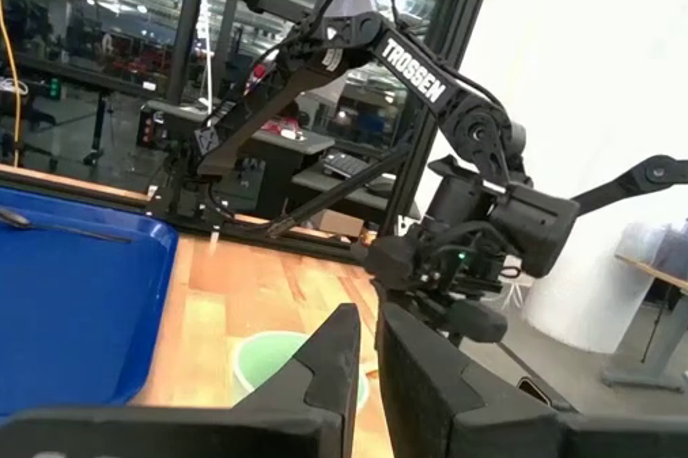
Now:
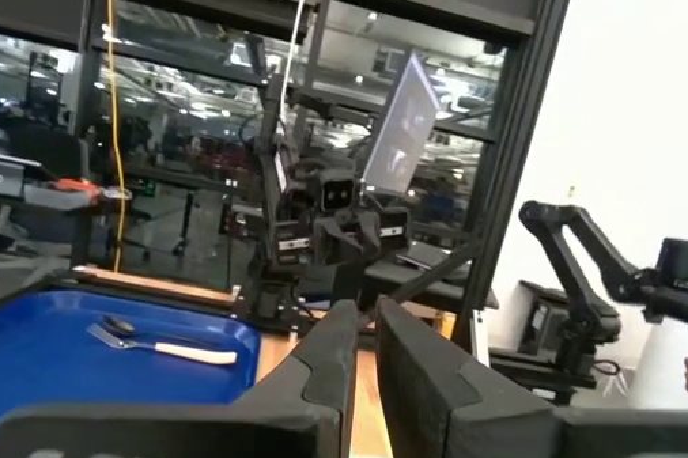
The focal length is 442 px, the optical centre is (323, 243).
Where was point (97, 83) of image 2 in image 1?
out of view
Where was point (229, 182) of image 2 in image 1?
[146, 85]
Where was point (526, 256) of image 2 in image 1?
hidden
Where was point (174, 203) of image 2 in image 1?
[84, 108]
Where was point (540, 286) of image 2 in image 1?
hidden
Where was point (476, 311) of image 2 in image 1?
[400, 217]
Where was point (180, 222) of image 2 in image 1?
[91, 129]
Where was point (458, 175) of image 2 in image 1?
[390, 99]
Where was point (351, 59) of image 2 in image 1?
out of view
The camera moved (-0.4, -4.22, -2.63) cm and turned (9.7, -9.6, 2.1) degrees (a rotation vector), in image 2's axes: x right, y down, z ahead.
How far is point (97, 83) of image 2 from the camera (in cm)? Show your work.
Same point in image 1: out of view, so can't triangulate
Depth by eye ≈ 337.5 cm
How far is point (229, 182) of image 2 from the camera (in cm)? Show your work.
Same point in image 1: (146, 85)
Lens distortion: small
With the camera's turn undone = (146, 85) rotated by (-9.7, 9.6, -2.1) degrees = (229, 176)
Shift in y = 176 - 182 = -6 px, too small to triangulate
Depth by eye ≈ 376.1 cm
